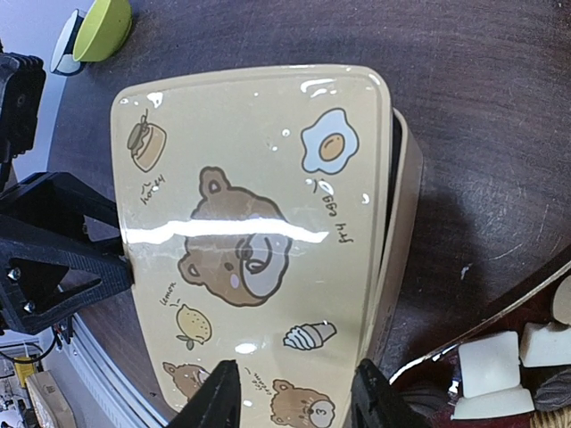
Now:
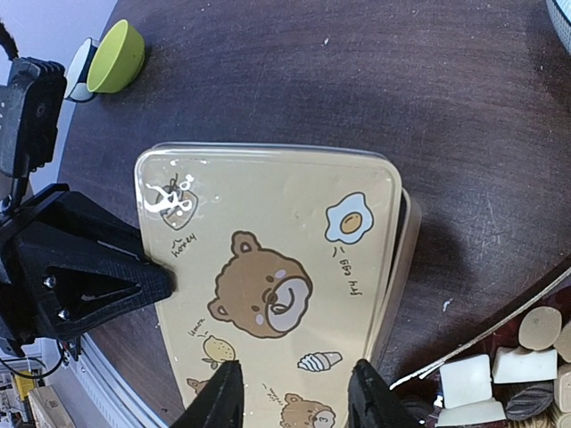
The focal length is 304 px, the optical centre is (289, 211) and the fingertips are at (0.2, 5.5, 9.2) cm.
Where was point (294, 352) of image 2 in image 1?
[278, 325]
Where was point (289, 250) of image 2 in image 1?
[261, 187]
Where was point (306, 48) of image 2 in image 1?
out of view
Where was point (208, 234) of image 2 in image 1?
[176, 174]
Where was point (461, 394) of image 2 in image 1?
[483, 381]
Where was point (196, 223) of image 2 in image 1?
[165, 162]
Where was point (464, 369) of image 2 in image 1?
[486, 350]
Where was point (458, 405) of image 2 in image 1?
[479, 393]
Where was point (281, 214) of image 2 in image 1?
[254, 142]
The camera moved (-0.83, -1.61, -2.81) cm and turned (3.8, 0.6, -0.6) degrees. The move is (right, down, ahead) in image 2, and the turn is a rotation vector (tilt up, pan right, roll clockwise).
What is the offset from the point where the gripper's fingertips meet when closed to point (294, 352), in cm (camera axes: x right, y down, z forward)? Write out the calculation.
Same point in image 1: (278, 325)
Lens distortion: small
Without the rotation = (278, 325) rotated by (-3.8, -0.6, 0.6) degrees = (273, 349)
Shift in x = 273 - 294 = -21 px
Pixels from centre = 273 - 289 = -16 px
Depth = (focal length * move right - pixels from centre * move ahead) / shift = (304 * (-0.83) - (-16) * (-2.81)) / (-21) = (-252.32 - 44.96) / (-21) = -297.28 / (-21) = 14.2 cm
Right of the camera ~ 0.3 cm
Down from the camera ~ 7.2 cm
Offset = (right, down, depth) - fingertips = (0.3, 7.2, 14.2) - (0.2, 5.5, 9.2) = (0.1, 1.7, 5.0) cm
Between the fingers? no
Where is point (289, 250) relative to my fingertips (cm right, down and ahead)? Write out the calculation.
Same point in image 1: (261, 187)
Lens distortion: small
Without the rotation = (261, 187) rotated by (-3.8, -0.6, 0.6) degrees = (258, 207)
Shift in y = 207 - 250 = -43 px
Pixels from centre = 207 - 211 = -4 px
Depth = (focal length * move down - pixels from centre * move ahead) / shift = (304 * (-1.61) - (-4) * (-2.81)) / (-43) = (-489.44 - 11.24) / (-43) = -500.68 / (-43) = 11.6 cm
Right of the camera = (x - centre x) * depth / focal length = (289 - 289) * 11.6 / 304 = 0.0 cm
Down from the camera = (y - centre y) * depth / focal length = (250 - 211) * 11.6 / 304 = 1.5 cm
Offset = (right, down, depth) - fingertips = (0.0, 1.5, 11.6) - (0.2, 5.5, 9.2) = (-0.2, -4.0, 2.4) cm
Between the fingers? no
